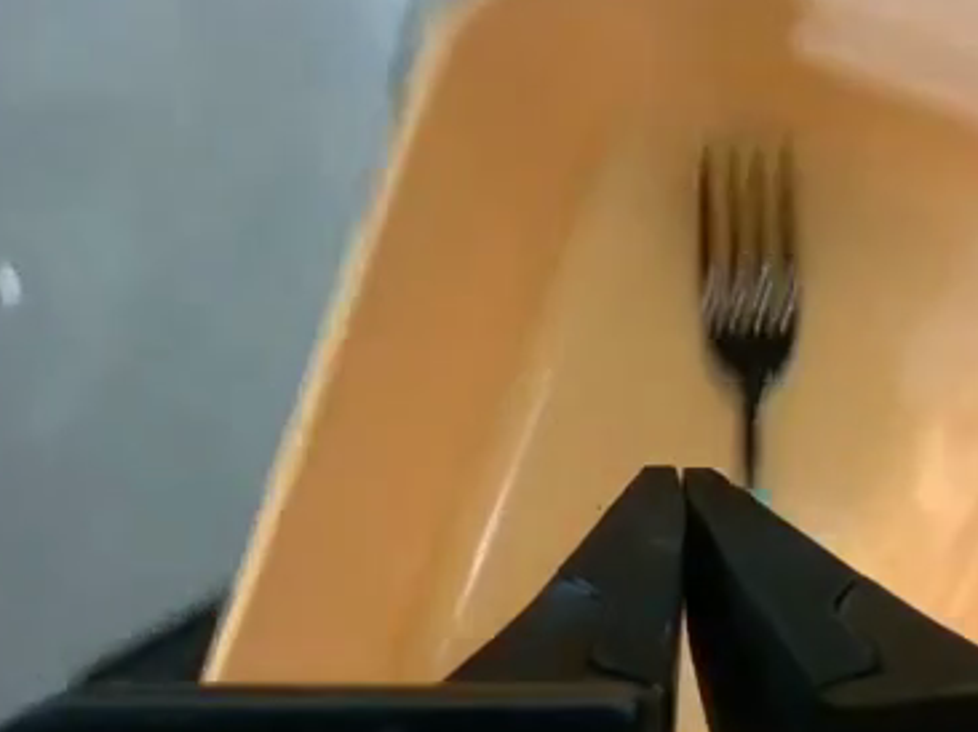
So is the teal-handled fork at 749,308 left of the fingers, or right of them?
My answer: right.
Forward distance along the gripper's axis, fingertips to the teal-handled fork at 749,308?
About 0.097 metres along the axis.
